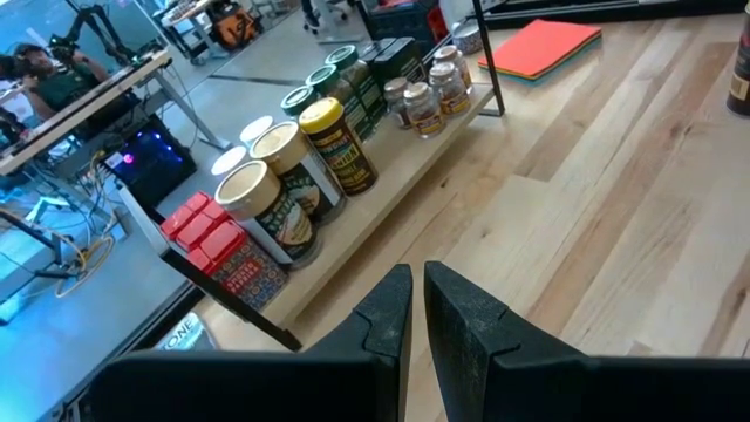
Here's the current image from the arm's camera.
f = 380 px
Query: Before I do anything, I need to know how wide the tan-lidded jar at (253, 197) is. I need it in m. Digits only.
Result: 0.052
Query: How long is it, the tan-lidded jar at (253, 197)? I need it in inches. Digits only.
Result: 4.8
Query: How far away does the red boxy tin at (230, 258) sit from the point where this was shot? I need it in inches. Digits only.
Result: 14.0
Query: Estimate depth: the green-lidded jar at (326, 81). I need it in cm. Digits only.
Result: 46.4
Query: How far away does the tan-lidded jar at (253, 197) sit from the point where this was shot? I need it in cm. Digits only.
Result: 34.7
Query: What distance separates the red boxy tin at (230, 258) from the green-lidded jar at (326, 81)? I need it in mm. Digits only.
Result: 243
